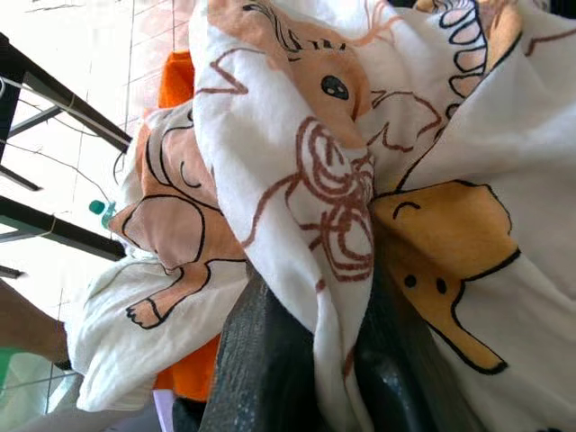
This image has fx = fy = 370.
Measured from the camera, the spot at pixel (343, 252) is 61 mm away.
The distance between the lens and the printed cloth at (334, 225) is 62 mm.
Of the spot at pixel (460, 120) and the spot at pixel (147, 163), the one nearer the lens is the spot at pixel (460, 120).
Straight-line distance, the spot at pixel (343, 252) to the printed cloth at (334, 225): 5 mm.
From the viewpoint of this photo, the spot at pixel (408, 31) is 110 mm away.
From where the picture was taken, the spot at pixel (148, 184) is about 106 mm away.
